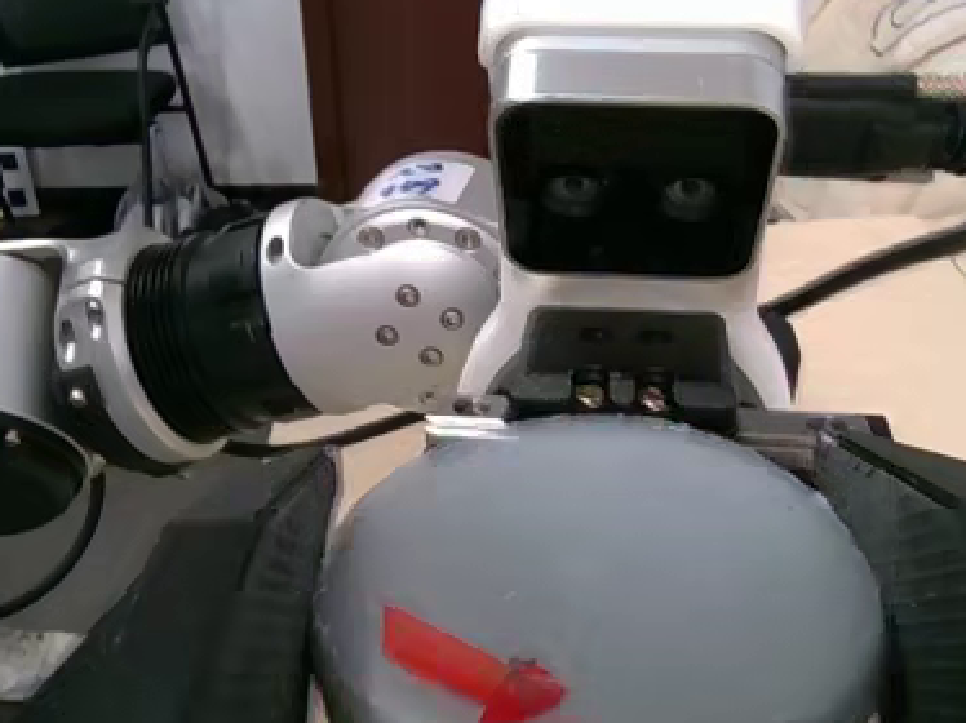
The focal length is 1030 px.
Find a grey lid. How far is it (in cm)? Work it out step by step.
Pixel: (693, 592)
Edge pixels: (316, 641), (879, 641)
Size in pixels = 879 - 316 = 563 px
Real size ~ 4.5 cm
Distance from the camera = focal length * real size / size in pixels = 1030 * 4.5 / 563 = 8.2 cm
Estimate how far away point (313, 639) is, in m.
0.085
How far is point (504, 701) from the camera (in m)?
0.074
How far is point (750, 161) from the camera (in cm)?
14.3
